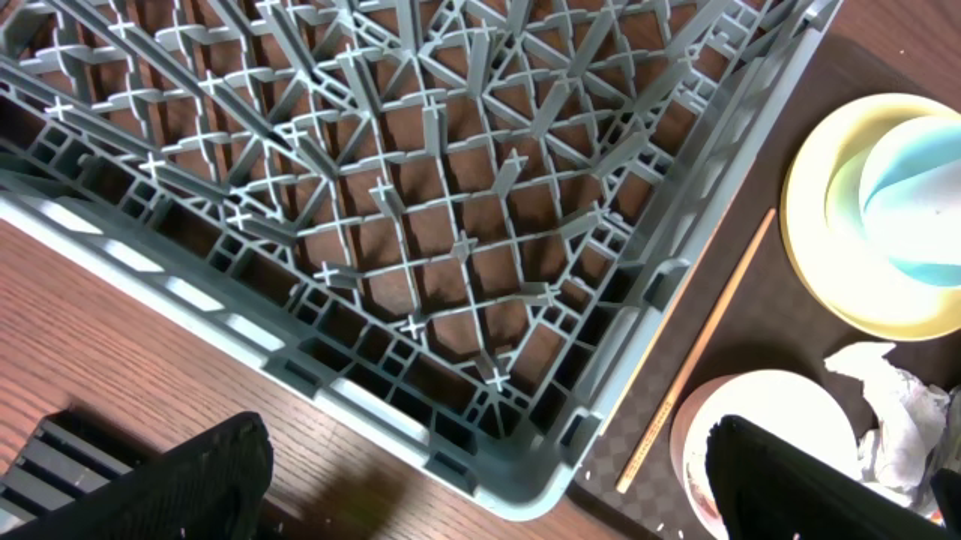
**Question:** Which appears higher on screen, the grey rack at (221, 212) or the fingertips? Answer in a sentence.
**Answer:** The grey rack at (221, 212) is higher in the camera image.

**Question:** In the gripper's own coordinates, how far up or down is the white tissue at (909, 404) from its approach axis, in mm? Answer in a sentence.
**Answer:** The gripper's vertical error to the white tissue at (909, 404), expressed in its own frame, is 174 millimeters down.

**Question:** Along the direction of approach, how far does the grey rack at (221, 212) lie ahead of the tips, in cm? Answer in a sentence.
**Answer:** The fingertips would draw level with the grey rack at (221, 212) after a forward move of 24 centimeters.

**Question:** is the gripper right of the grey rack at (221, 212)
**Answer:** Yep

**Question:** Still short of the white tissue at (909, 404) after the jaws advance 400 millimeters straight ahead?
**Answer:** Nope

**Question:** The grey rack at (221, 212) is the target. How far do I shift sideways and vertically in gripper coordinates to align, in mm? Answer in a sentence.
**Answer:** To center the grey rack at (221, 212) on the tool axis, the gripper moves 177 millimeters left and 37 millimeters down.

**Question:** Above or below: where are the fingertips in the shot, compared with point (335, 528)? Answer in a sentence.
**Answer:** In the shot, the fingertips are above point (335, 528).

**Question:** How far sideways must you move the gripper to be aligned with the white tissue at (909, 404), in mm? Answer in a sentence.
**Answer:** The side-to-side move that centers the gripper on the white tissue at (909, 404) is 314 millimeters right.

